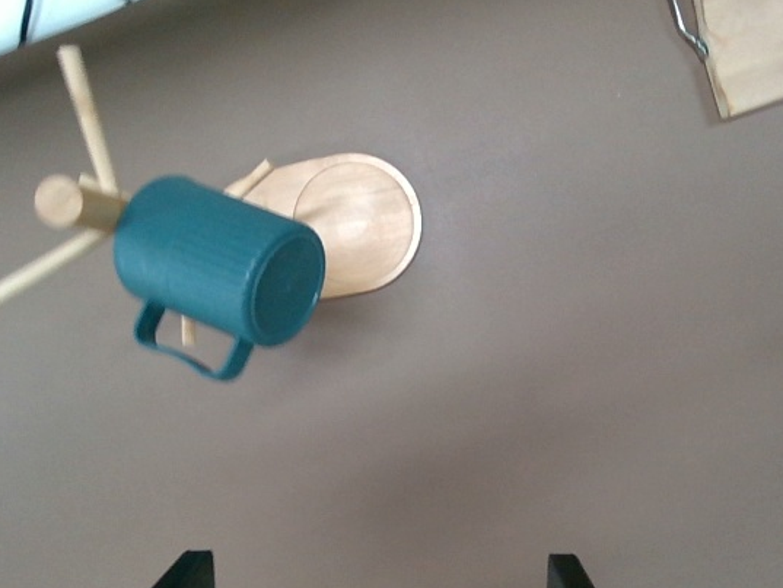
[request] Please say distance from gripper finger tip until the teal cup near <199, 253>. Give it in centimeters. Number only.
[reply] 21.8
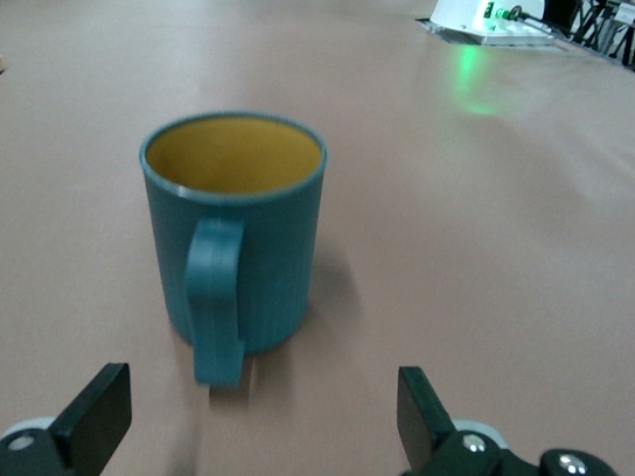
[request] Please say distance from gripper finger tip until the teal cup near <232, 176>. Give it in centimeters. Number only.
[reply] 11.3
